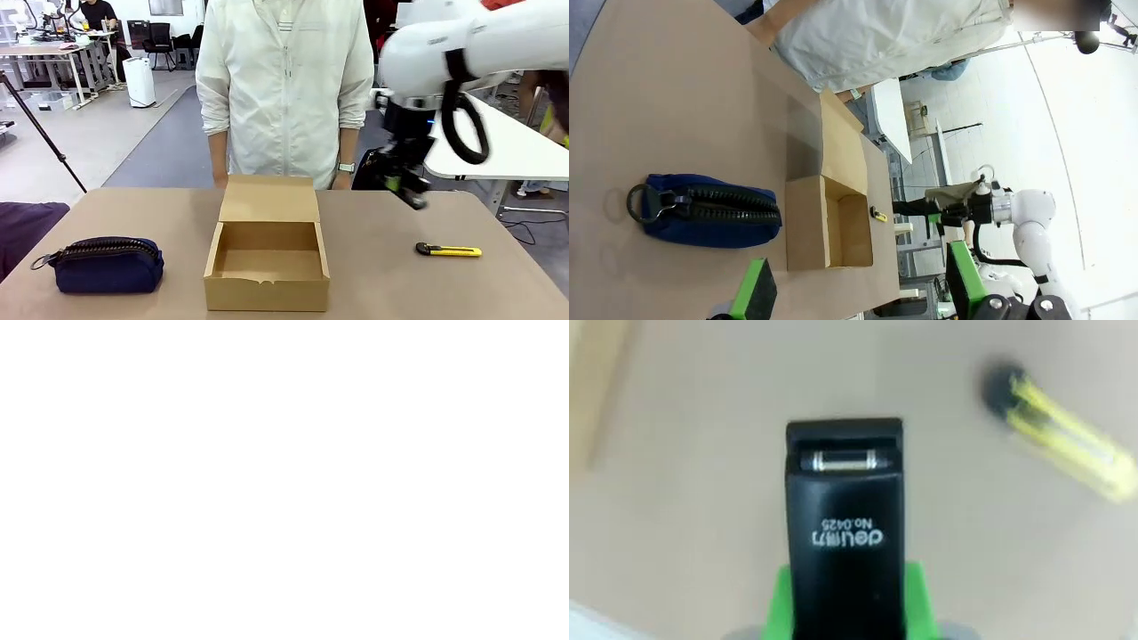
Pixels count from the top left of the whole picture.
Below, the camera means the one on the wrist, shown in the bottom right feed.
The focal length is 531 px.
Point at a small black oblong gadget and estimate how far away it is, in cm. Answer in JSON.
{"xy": [845, 554], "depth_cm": 11.7}
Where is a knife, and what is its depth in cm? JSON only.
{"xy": [1064, 430], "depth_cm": 36.4}
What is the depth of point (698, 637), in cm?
42.3
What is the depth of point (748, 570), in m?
0.403
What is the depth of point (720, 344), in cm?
34.6
